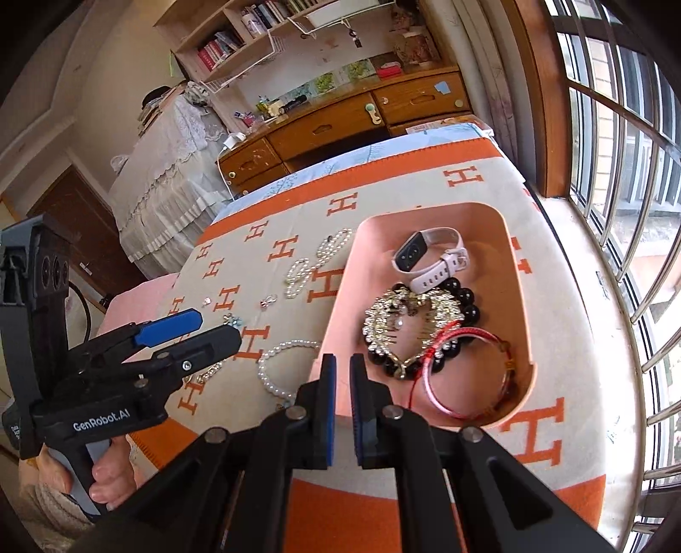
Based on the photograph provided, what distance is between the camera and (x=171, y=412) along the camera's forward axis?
26.8 cm

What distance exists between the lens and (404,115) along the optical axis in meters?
0.783

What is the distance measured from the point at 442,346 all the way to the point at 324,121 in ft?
3.346

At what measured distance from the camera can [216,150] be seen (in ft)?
3.892

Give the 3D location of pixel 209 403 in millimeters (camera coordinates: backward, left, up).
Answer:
(-248, 149, -125)

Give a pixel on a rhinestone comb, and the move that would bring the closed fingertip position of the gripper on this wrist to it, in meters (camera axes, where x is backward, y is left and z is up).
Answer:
(409, 328), offset (-0.065, -0.051, 0.010)

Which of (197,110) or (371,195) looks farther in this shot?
(197,110)

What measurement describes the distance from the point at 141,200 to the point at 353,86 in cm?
157.3

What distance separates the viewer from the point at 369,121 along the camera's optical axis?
83.4 centimetres

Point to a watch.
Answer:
(430, 260)

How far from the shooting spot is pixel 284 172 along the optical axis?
3.629ft

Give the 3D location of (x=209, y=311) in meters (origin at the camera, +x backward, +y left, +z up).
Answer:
(-0.360, 0.201, -0.027)

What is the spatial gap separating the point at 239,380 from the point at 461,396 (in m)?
0.212

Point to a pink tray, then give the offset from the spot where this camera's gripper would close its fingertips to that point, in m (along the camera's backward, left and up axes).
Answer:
(517,298), offset (-0.004, -0.107, 0.033)

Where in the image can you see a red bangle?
[464, 374]

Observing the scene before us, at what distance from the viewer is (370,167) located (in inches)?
15.78

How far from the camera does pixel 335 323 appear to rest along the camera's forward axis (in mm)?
185

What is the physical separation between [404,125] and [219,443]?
1051 mm

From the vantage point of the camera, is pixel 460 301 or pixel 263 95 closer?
pixel 460 301

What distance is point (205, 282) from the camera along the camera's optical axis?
423 mm

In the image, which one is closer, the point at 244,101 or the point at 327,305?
the point at 327,305

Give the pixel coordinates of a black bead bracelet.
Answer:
(466, 306)
